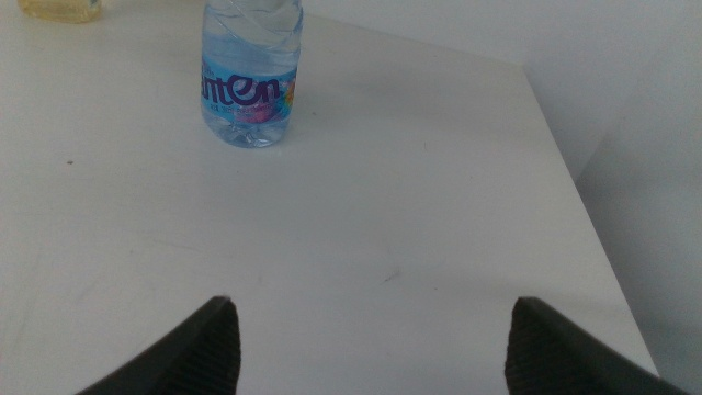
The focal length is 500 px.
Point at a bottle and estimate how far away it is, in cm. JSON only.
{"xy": [252, 27], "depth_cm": 32.0}
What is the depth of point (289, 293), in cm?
28.0
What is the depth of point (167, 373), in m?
0.08
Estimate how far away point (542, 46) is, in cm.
59.4
